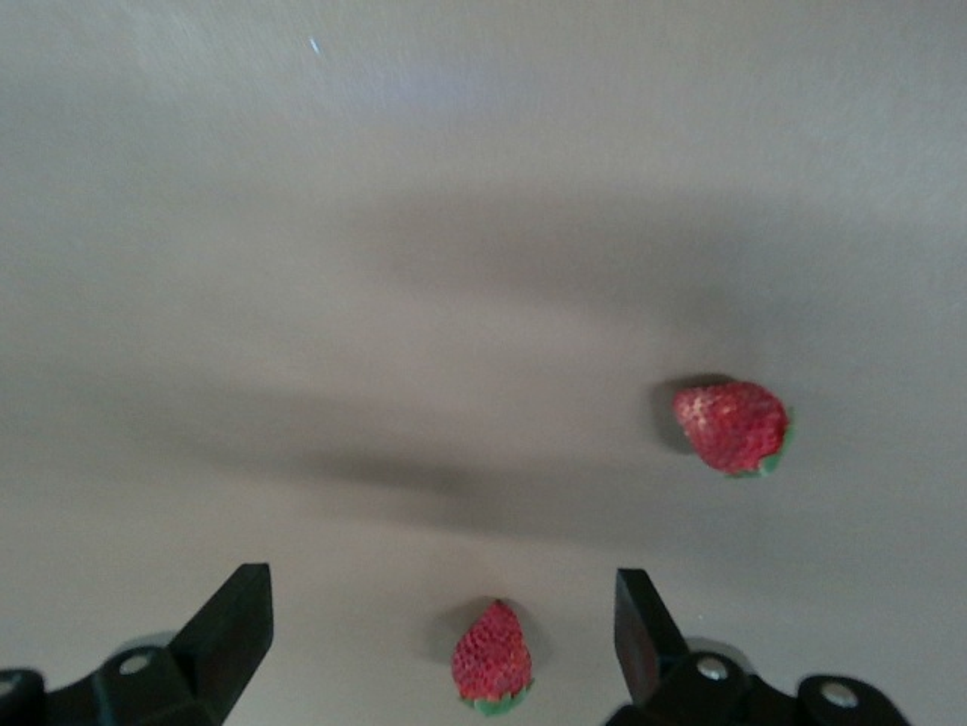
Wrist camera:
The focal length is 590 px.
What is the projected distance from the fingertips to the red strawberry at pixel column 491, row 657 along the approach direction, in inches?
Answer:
2 inches
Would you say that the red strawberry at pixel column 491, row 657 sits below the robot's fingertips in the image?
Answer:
yes
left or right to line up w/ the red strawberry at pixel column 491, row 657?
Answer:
right
